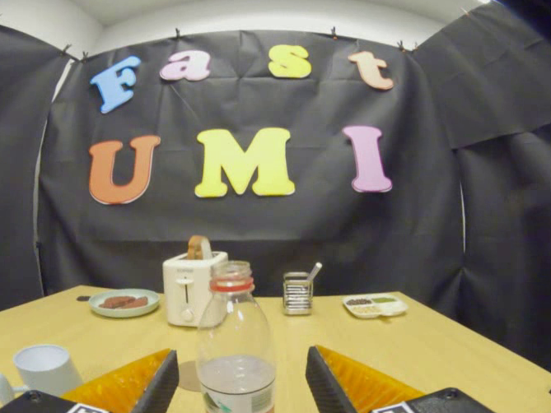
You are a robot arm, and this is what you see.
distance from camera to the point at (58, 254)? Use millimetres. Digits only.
870
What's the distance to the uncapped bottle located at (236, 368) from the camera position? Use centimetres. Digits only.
14.1
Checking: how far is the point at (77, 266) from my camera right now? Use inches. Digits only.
34.3
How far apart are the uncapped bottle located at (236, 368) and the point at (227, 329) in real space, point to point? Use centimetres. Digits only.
3.1
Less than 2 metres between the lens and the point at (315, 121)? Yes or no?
Yes
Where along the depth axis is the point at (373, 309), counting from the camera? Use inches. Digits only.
23.3
